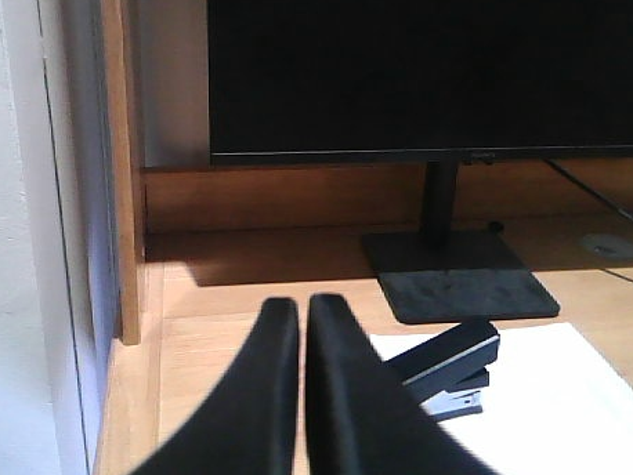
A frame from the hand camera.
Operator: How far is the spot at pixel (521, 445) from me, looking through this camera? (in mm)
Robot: approximately 547 mm
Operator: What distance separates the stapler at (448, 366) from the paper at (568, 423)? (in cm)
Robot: approximately 12.1 cm
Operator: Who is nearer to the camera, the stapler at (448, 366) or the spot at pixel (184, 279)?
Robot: the stapler at (448, 366)
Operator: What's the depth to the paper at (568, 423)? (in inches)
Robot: approximately 22.6 in
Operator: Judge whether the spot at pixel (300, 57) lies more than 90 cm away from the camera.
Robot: no
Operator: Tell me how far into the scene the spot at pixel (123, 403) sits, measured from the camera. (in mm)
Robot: approximately 561 mm
